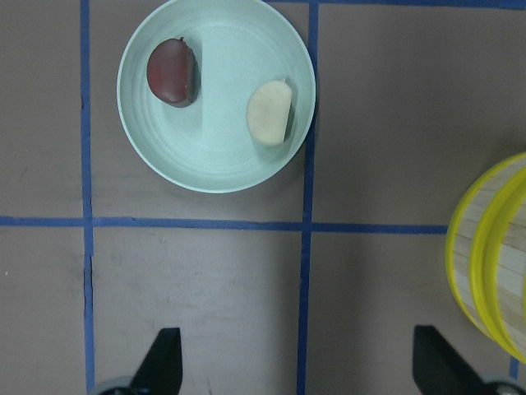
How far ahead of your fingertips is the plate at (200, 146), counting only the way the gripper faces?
0.258 metres forward.
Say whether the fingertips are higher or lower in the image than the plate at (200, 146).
Lower.
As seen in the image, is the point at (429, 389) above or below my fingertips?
Below.
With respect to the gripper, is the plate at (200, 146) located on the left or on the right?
left
